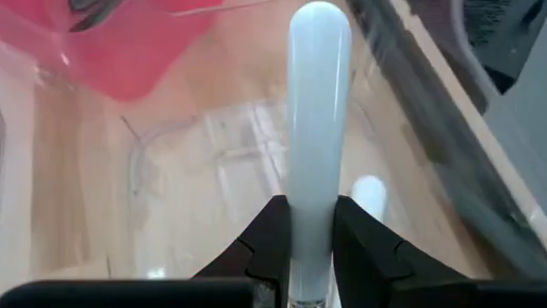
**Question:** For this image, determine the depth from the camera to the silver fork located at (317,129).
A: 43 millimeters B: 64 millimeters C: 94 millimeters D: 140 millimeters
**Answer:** C

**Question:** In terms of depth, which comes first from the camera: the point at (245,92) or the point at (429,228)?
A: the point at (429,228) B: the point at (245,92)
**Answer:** A

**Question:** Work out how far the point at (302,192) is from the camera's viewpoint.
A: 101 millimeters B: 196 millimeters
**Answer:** A

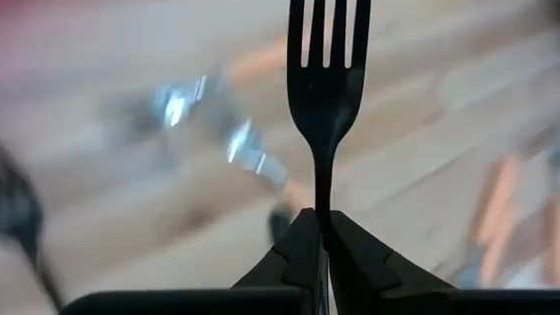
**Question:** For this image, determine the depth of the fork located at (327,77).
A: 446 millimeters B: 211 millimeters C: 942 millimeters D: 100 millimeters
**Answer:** D

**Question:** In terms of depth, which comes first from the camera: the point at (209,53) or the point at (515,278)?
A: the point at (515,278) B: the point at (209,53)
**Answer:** B

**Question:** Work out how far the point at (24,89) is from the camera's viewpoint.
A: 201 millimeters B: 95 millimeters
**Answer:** A

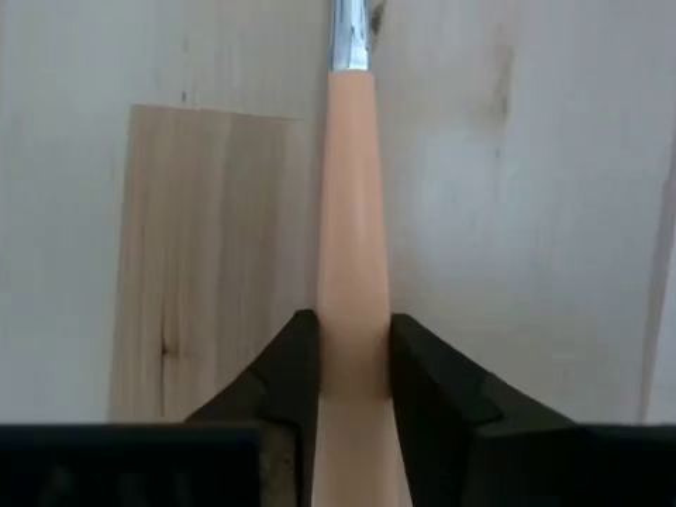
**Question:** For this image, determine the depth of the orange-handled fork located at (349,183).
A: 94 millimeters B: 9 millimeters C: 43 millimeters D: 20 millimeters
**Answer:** A

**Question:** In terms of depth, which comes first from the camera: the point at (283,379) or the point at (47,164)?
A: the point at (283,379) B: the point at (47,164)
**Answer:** A

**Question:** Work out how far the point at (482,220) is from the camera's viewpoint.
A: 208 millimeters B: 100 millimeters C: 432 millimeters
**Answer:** B

